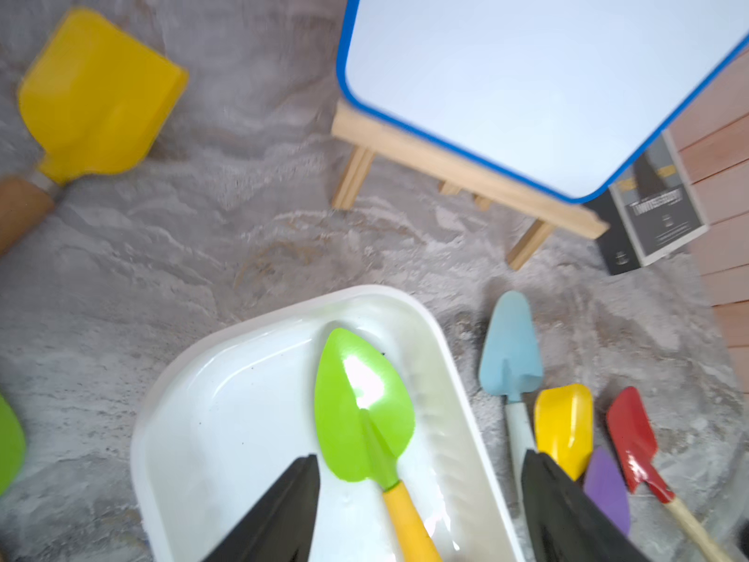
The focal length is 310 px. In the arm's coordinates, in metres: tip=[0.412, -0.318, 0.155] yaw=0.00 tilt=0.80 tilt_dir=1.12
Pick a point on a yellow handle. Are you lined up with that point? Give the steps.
Yellow handle: at (415, 541)
Where the gripper would land, going straight down: (340, 411)
Gap right in the image ≈ 0.052 m
Gap up in the image ≈ -0.078 m
Image right, in the arm's axes = (cos(yaw), sin(yaw)) = (cos(0.00), sin(0.00)) = (1.000, 0.000)
Image up, in the arm's axes = (-sin(yaw), cos(yaw)) = (0.000, 1.000)
Move = gap right × image right + gap up × image up = 0.052 × (1.000, 0.000) + (-0.078) × (0.000, 1.000) = (0.052, -0.078) m
New position = tip + move = (0.412, -0.318) + (0.052, -0.078) = (0.464, -0.396) m
Distance to move = √(0.052² + (-0.078)²) = 0.094 m
Lined up (within 0.02 m)? 0.094 ≥ 0.02, so no
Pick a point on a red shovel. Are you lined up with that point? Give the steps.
Red shovel: at (633, 438)
Where the gripper would land, going straight down: (340, 411)
Gap right in the image ≈ 0.319 m
Gap up in the image ≈ -0.044 m
Image right, in the arm's axes = (cos(yaw), sin(yaw)) = (cos(0.00), sin(0.00)) = (1.000, 0.000)
Image up, in the arm's axes = (-sin(yaw), cos(yaw)) = (0.000, 1.000)
Move = gap right × image right + gap up × image up = 0.319 × (1.000, 0.000) + (-0.044) × (0.000, 1.000) = (0.319, -0.044) m
New position = tip + move = (0.412, -0.318) + (0.319, -0.044) = (0.731, -0.362) m
Distance to move = √(0.319² + (-0.044)²) = 0.322 m
Lined up (within 0.02 m)? 0.322 ≥ 0.02, so no
